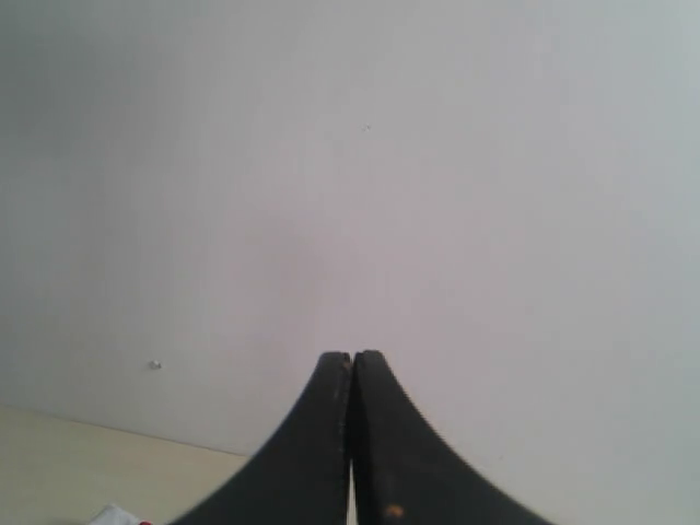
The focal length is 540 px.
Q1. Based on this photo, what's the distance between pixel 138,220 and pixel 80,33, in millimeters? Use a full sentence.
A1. The Euclidean distance from pixel 138,220 to pixel 80,33 measures 270 mm.

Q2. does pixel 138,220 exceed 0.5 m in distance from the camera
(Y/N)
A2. Y.

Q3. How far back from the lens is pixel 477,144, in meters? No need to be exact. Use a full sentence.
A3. Relative to the camera, pixel 477,144 sits at a depth of 0.69 m.

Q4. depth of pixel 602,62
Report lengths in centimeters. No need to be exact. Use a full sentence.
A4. The distance from the camera to pixel 602,62 is 65 cm.

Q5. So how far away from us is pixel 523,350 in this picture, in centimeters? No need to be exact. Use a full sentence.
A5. From where the picture was taken, pixel 523,350 is about 73 cm away.

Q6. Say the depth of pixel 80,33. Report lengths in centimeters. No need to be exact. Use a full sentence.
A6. The camera sees pixel 80,33 at a depth of 76 cm.

